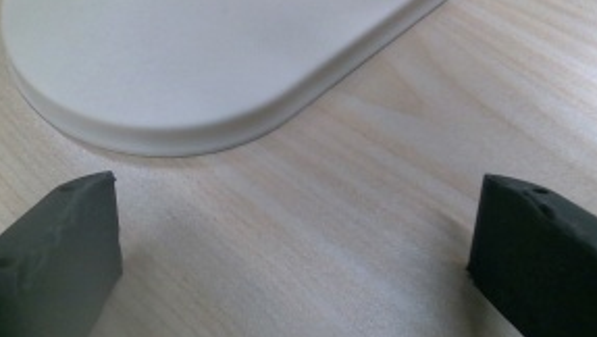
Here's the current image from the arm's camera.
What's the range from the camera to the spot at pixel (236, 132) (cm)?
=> About 11.3 cm from the camera.
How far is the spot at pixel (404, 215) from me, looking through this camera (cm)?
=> That's 11.1 cm.
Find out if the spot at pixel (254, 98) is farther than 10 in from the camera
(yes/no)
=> No.
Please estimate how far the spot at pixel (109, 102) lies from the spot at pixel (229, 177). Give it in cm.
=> About 3.5 cm apart.
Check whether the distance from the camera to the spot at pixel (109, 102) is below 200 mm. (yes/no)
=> Yes.
